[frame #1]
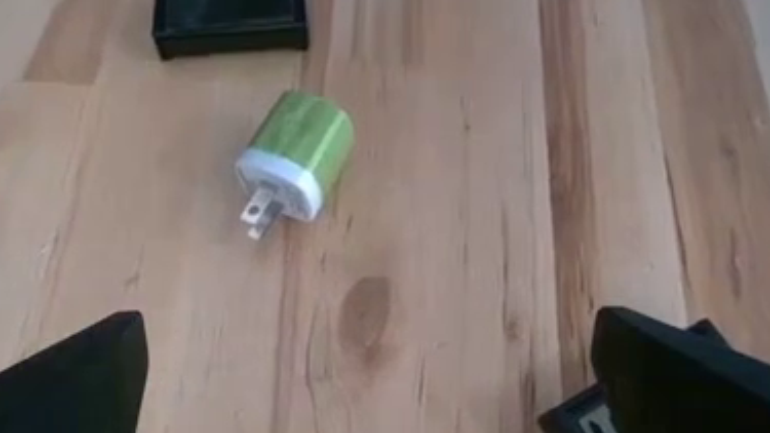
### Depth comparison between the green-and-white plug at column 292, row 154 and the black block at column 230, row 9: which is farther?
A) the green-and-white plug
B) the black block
B

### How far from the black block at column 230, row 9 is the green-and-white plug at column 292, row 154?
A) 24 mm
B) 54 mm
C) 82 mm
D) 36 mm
C

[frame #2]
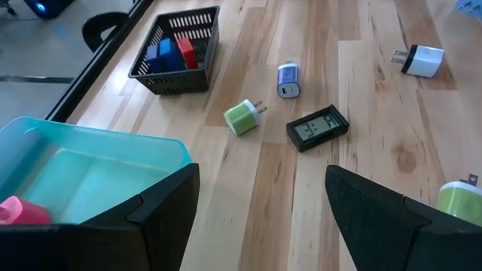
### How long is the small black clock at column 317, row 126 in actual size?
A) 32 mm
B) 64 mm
B

